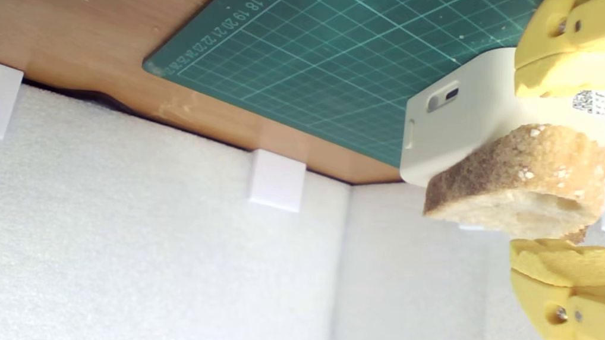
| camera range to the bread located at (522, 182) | 196 mm |
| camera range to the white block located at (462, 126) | 258 mm |
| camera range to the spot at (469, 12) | 221 mm |
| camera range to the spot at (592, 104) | 247 mm |
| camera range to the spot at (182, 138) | 495 mm |
